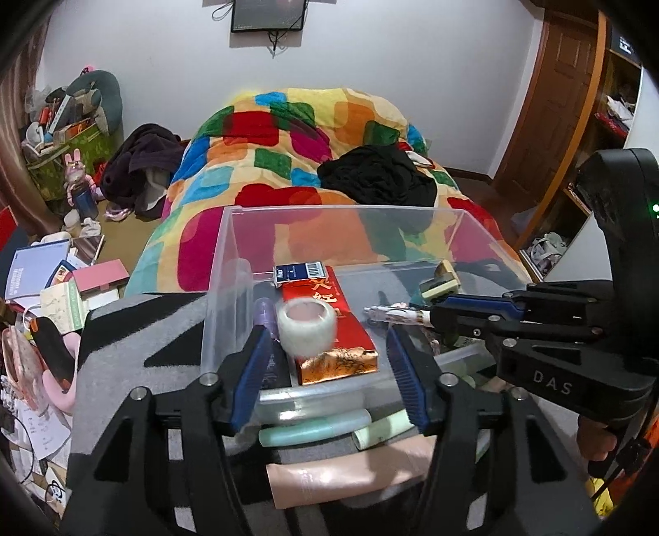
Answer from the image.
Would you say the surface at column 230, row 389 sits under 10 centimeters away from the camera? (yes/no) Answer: yes
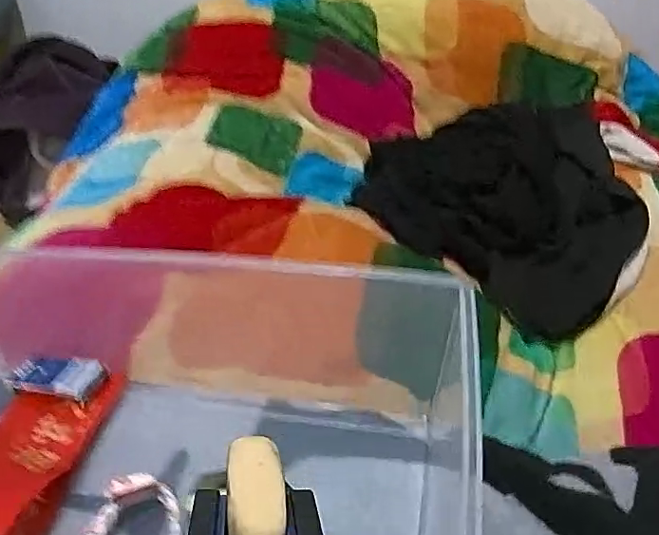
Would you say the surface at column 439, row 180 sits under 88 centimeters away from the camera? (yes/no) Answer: yes
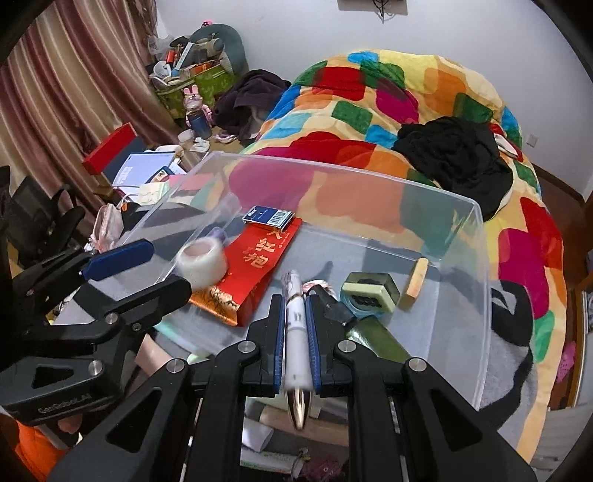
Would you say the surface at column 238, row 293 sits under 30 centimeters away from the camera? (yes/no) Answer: yes
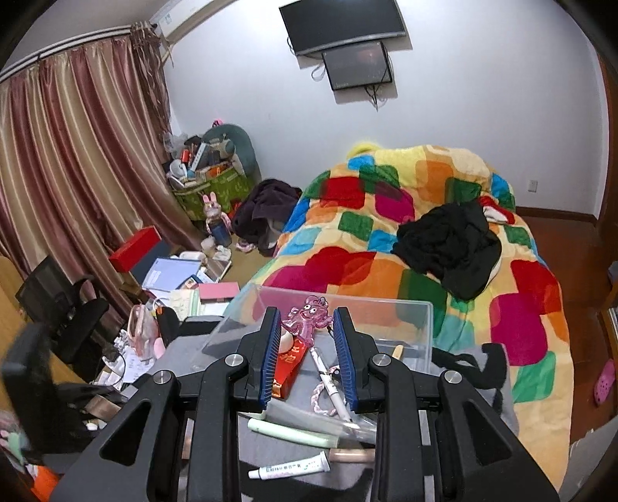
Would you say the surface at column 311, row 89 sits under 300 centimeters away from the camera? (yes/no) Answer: yes
